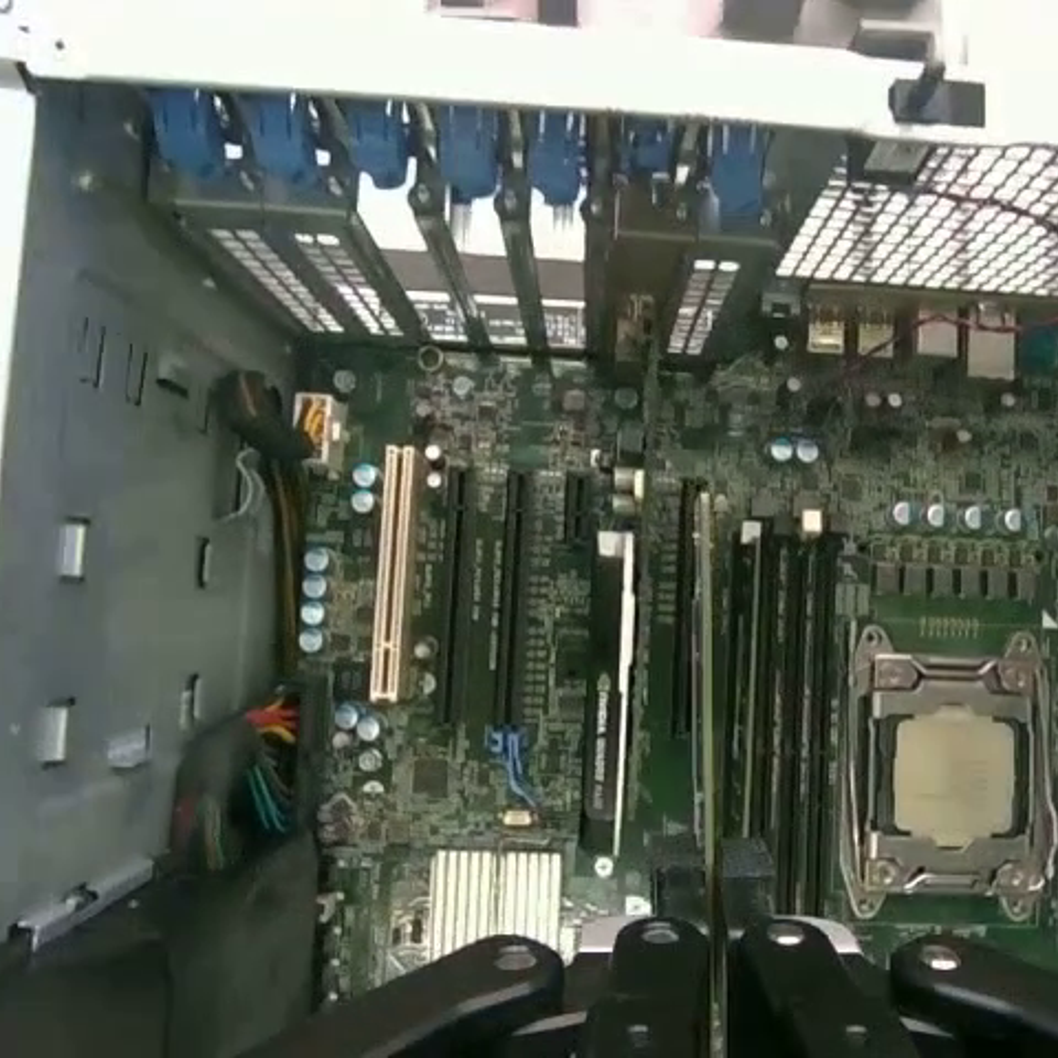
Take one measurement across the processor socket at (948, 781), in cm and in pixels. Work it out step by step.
Physical size ≈ 8.2 cm
Edges: (944, 893), (954, 659)
Size in the image = √((954 - 944)² + (893 - 659)²) = 234 px
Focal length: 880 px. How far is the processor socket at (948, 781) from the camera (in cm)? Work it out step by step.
Distance from the camera = focal length × physical size / size in the image = 880 × 8.2 / 234 = 30.8 cm
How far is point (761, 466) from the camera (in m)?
0.317
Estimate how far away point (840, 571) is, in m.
0.315
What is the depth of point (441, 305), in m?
0.269
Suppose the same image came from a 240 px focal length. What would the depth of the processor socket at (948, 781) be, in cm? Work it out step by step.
Distance from the camera = focal length × physical size / size in the image = 240 × 8.2 / 234 = 8.4 cm
